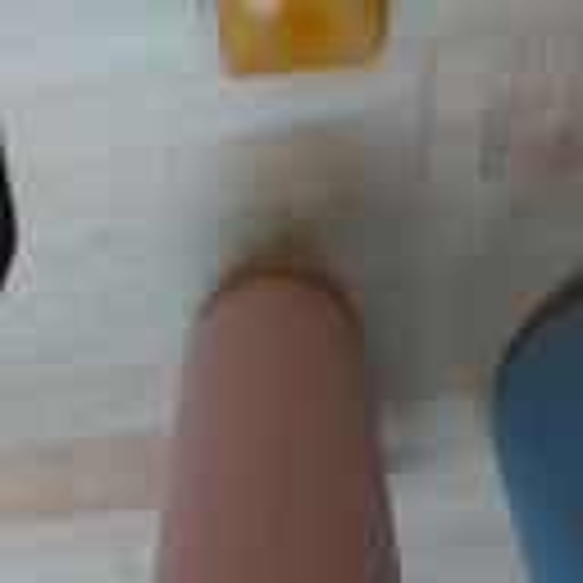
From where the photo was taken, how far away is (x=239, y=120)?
0.560 feet

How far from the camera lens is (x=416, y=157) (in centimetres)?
17.7

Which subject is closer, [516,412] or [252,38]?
[252,38]

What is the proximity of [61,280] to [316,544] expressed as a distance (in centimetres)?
11.3

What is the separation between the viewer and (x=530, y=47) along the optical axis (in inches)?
6.46

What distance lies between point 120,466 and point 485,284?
152 mm

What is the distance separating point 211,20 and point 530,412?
0.457ft

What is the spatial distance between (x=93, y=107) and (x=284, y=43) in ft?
0.206

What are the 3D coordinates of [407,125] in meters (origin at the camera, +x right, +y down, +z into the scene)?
(0.035, -0.038, 0.173)

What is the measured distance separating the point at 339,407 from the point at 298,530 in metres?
0.034

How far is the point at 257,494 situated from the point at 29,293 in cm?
10.4

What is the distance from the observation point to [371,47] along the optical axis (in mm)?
145

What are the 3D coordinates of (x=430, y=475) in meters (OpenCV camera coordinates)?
(0.059, 0.059, 0.240)

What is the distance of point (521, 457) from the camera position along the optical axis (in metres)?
0.192

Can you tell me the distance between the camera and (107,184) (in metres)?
0.178

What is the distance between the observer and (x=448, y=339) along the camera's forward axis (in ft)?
0.683

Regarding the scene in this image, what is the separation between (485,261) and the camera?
0.638ft

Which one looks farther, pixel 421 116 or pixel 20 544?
pixel 20 544

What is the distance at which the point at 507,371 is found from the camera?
0.210 meters

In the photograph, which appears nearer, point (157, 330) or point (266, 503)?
point (266, 503)

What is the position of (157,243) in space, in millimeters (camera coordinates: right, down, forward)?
(-45, -12, 188)
